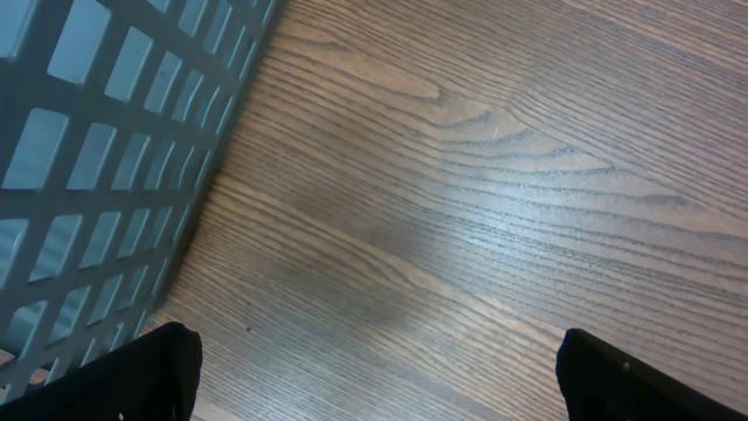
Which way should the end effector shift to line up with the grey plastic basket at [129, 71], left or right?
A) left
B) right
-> A) left
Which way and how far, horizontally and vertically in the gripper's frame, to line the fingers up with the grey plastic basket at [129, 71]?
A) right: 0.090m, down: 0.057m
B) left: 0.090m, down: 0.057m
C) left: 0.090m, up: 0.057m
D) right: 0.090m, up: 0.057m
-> C) left: 0.090m, up: 0.057m
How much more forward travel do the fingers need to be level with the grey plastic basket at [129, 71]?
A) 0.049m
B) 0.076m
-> B) 0.076m
